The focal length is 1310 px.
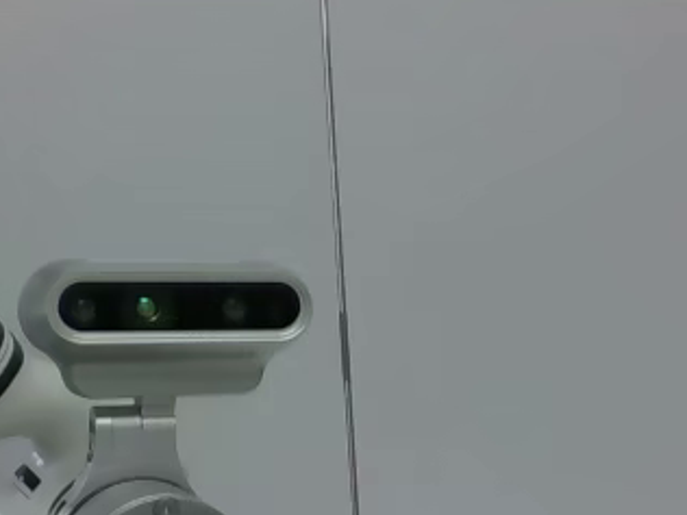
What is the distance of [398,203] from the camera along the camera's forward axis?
0.849 metres

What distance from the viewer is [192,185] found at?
0.836 metres

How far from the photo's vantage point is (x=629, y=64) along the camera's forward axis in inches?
33.99

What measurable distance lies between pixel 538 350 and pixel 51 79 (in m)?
0.355

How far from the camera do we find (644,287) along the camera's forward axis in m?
0.867

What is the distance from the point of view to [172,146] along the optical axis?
0.835m

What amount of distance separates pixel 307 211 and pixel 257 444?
15.3 centimetres

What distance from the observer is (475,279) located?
2.804ft

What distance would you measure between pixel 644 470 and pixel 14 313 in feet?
1.378

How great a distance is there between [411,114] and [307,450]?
22.7cm

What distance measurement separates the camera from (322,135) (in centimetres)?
84.5

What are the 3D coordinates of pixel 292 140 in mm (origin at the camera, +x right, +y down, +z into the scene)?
(-33, -75, 843)

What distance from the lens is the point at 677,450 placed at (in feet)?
2.847

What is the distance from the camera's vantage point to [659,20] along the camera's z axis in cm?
86.4

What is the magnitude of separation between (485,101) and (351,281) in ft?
0.471

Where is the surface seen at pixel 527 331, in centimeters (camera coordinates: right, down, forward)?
(11.9, 4.8, 85.8)

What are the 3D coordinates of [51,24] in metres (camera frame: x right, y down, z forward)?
(-0.182, -0.144, 0.826)

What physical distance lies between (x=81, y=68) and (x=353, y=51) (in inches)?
6.75
